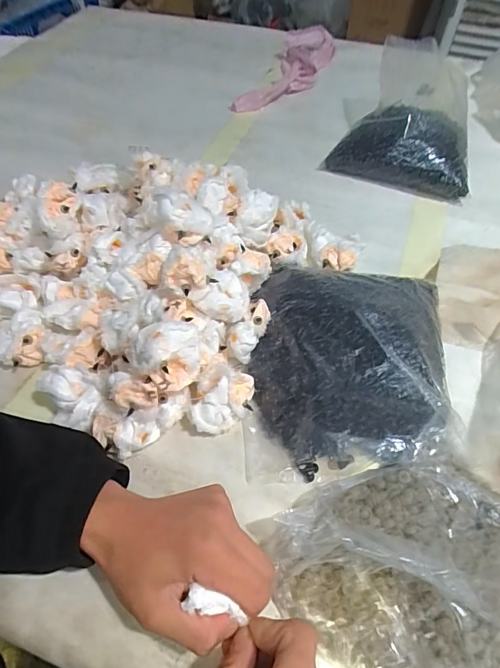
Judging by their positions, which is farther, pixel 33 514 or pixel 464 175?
pixel 464 175

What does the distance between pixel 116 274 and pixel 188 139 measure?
38.3 centimetres

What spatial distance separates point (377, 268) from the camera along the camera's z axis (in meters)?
0.504

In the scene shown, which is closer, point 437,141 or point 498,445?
point 498,445

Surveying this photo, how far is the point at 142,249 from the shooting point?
0.406m

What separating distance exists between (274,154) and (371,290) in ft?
1.081

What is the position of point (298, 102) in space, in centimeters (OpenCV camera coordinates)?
(8.8, -42.1, 74.6)

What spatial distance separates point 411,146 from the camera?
1.804 ft

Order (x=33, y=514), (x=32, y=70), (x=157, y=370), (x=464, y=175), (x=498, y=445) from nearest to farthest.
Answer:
(x=33, y=514) < (x=157, y=370) < (x=498, y=445) < (x=464, y=175) < (x=32, y=70)

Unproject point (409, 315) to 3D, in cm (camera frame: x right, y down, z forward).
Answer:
(15.5, -1.8, 39.9)

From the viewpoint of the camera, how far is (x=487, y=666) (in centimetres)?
25.8

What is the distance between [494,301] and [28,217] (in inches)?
21.47

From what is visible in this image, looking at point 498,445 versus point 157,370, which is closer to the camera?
point 157,370

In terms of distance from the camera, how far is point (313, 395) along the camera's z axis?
36.3 centimetres

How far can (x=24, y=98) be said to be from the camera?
0.683m

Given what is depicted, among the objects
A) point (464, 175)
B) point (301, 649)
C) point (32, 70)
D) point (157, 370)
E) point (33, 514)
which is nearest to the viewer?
point (301, 649)

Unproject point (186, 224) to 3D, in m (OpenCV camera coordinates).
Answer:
(-0.060, -0.104, 0.389)

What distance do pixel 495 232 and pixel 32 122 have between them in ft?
2.294

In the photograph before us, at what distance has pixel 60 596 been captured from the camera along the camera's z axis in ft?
0.943

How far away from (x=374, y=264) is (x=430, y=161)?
17.3 centimetres

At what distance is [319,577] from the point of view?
29.6 cm

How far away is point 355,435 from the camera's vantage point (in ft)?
1.153

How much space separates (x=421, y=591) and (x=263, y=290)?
11.74 inches
